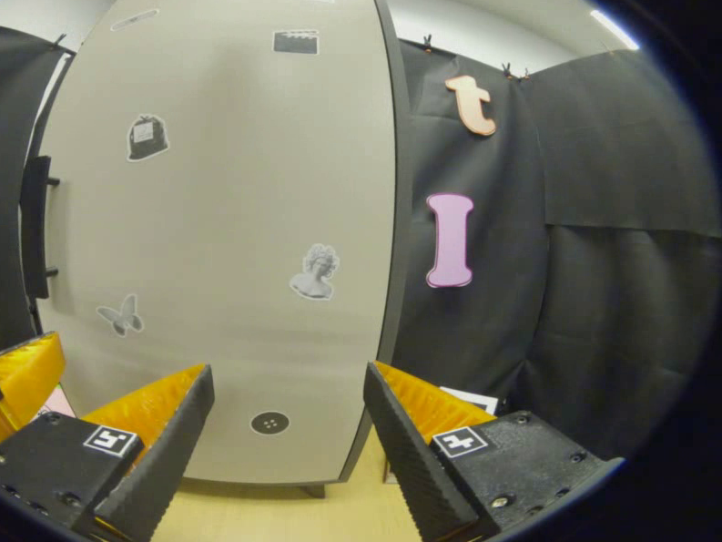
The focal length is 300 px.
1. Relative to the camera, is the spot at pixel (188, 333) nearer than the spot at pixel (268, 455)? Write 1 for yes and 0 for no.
1
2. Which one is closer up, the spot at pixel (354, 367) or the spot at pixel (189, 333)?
the spot at pixel (189, 333)
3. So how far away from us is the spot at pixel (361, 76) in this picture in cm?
~22.9 centimeters
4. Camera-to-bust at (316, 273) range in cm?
~24.5 centimeters
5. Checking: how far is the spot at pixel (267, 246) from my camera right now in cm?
~22.8 centimeters
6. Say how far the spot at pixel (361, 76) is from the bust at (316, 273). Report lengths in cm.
~22.2 centimeters
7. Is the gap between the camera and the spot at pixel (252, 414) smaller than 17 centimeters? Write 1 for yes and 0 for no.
0
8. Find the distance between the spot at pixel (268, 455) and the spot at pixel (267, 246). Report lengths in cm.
~28.3 centimeters
